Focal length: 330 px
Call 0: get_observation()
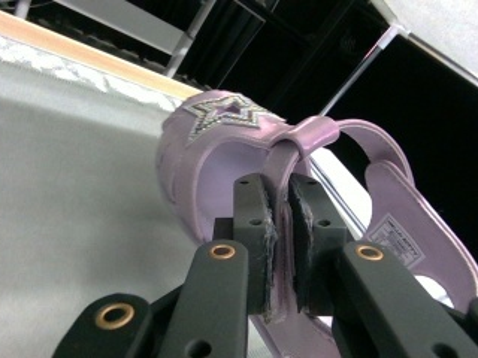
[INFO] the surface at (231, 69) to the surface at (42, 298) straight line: 1571 mm.
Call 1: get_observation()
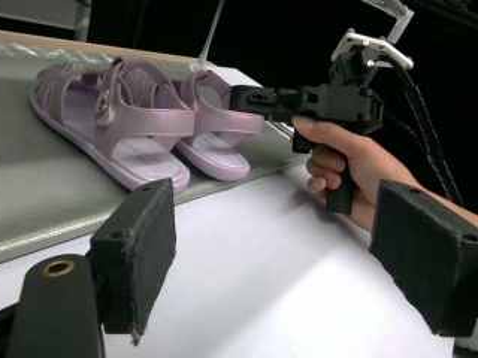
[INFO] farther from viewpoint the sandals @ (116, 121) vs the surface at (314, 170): The surface at (314, 170).
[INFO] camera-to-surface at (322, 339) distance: 200 mm.
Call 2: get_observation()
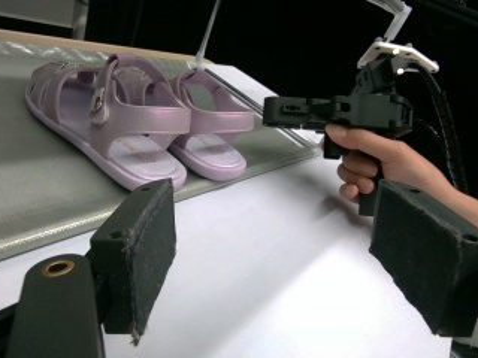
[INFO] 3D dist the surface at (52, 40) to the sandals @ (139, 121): 279 mm.
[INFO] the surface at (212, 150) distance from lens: 291 mm.
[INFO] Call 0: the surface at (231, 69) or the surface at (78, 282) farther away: The surface at (231, 69).
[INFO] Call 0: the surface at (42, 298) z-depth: 126 mm.
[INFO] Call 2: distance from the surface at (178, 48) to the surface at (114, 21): 328 mm.
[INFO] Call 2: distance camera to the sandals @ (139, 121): 202 mm.
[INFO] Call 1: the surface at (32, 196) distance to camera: 198 mm.
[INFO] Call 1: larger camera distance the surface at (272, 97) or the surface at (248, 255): The surface at (272, 97).
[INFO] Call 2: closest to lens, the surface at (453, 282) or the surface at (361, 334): The surface at (453, 282).
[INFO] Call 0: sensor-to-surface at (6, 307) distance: 117 mm.
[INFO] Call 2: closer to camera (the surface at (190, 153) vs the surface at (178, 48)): The surface at (190, 153).
